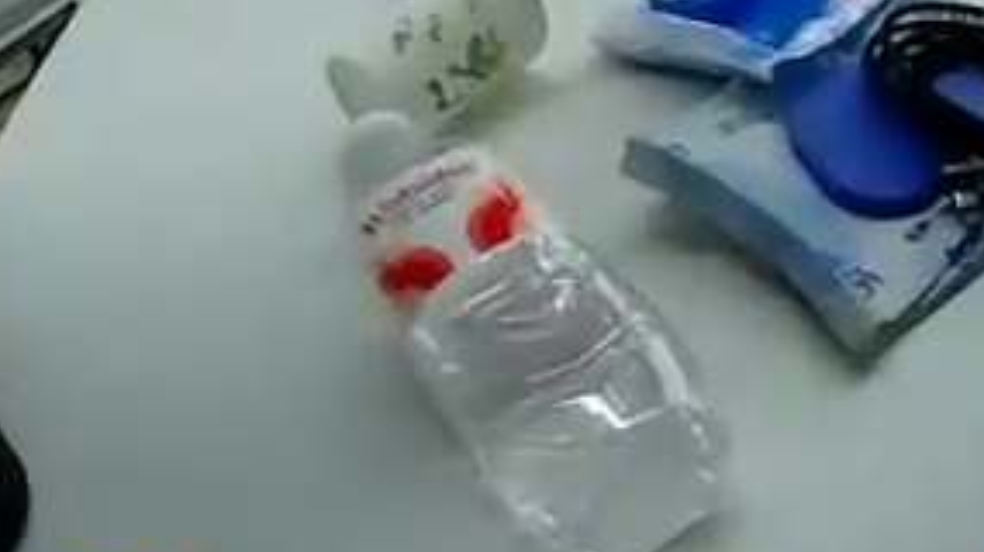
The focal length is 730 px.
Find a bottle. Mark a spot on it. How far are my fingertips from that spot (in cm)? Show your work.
Where the fingertips would meet: at (590, 535), depth ≈ 12.4 cm
Bottle: at (561, 381), depth ≈ 16.3 cm
Forward = object depth − fingertip depth = 16.3 − 12.4 = 3.9 cm
Right of the fingertips ≈ -0.7 cm
Down from the fingertips ≈ -2.2 cm
Straight-line distance = √(forward² + right² + down²) = √(3.9² + (-0.7)² + (-2.2)²) = 4.5 cm
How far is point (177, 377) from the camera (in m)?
0.228
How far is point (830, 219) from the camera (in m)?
0.234
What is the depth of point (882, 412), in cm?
19.1
